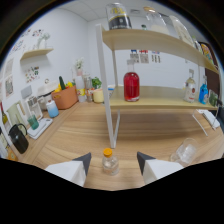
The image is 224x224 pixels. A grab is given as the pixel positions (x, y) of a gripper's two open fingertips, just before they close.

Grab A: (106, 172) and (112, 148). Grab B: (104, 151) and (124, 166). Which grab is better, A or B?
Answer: A

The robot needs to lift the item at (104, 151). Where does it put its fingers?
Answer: [[97, 160], [121, 159]]

